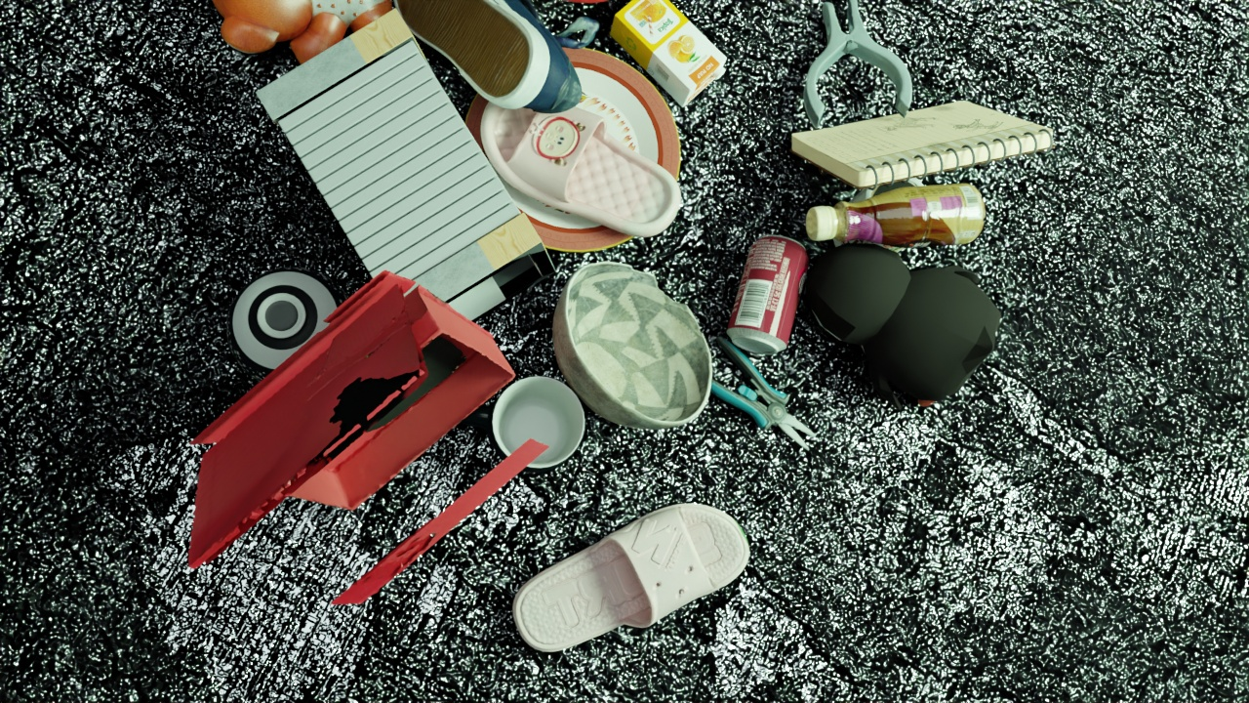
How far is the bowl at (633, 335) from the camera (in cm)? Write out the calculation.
Opposite edges: (631, 266), (631, 427)
Physical size ≈ 15.7 cm
Size in pixels = 427 - 266 = 161 px
Focal length ≈ 900 px
Depth = focal length * physical size / size in pixels = 900 * 15.7 / 161 = 87.8 cm
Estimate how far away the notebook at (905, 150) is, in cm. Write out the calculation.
Opposite edges: (813, 164), (1031, 122)
Physical size ≈ 23.5 cm
Size in pixels = sqrt((1031 - 813)^2 + (164 - 122)^2) = 222 px
Depth = focal length * physical size / size in pixels = 900 * 23.5 / 222 = 95.3 cm
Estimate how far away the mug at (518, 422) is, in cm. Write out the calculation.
Opposite edges: (502, 391), (573, 453)
Physical size ≈ 9.0 cm
Size in pixels = sqrt((573 - 502)^2 + (453 - 391)^2) = 94 px
Depth = focal length * physical size / size in pixels = 900 * 9.0 / 94 = 86.2 cm
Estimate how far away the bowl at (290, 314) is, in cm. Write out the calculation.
Opposite edges: (241, 356), (326, 285)
Physical size ≈ 10.5 cm
Size in pixels = sqrt((326 - 241)^2 + (356 - 285)^2) = 111 px
Depth = focal length * physical size / size in pixels = 900 * 10.5 / 111 = 85.1 cm
